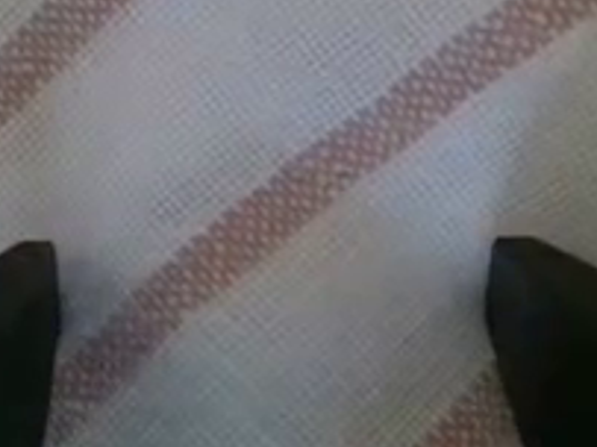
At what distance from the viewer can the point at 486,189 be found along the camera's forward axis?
11.2 centimetres

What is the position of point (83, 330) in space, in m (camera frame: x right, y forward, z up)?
(-0.025, 0.108, -0.012)

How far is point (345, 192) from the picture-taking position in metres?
0.109

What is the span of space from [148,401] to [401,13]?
0.173 feet

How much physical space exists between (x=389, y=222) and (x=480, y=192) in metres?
0.011

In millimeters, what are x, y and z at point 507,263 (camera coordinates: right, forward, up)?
(22, 106, -4)

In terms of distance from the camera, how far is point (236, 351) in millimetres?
108

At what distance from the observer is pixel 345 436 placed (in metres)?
0.110

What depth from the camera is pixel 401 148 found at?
0.110 metres

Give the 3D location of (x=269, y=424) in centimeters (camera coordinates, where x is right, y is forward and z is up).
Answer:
(-0.4, 10.9, -2.2)

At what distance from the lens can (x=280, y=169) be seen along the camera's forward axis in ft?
0.356

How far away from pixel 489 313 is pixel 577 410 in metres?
0.020

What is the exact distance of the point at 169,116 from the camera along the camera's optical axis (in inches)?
4.27

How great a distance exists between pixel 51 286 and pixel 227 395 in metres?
0.024

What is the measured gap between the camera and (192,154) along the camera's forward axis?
108mm

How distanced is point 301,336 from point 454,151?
2.7 centimetres

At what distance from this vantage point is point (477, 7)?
0.111 metres
